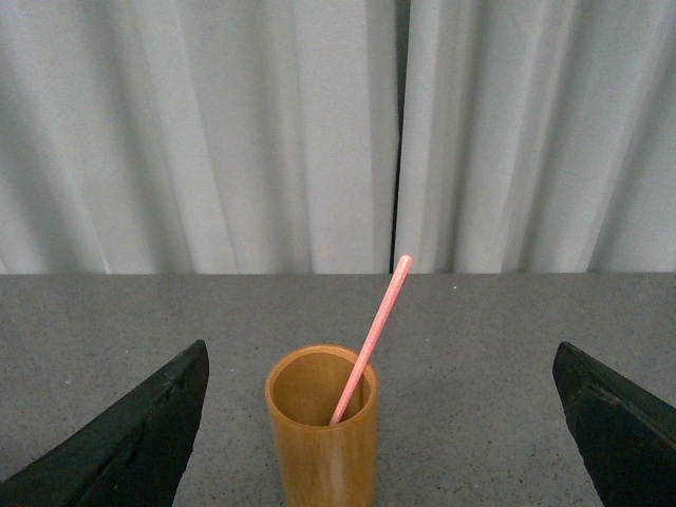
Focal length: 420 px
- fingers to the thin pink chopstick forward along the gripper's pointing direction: 173 millimeters
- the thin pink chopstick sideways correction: Right: 37 millimeters
